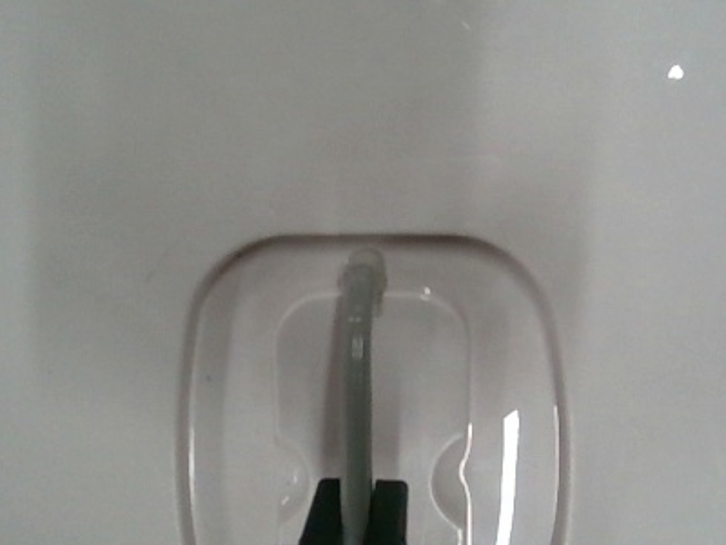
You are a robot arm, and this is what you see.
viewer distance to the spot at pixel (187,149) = 7.0 inches
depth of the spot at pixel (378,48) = 6.6 inches
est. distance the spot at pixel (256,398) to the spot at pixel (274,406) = 0.2 inches
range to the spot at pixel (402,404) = 7.1 inches
